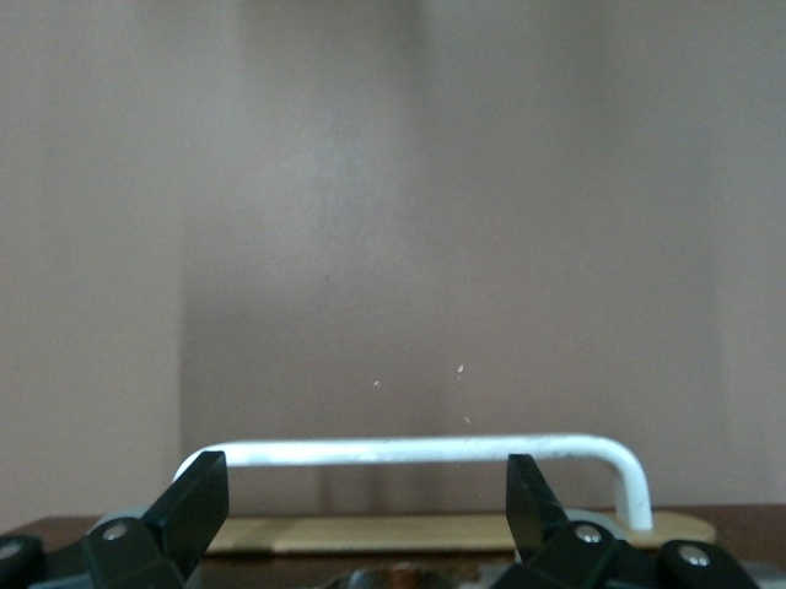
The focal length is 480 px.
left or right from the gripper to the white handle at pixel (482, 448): Right
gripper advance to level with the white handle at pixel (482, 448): 96 millimetres
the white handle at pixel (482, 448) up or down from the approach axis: Down
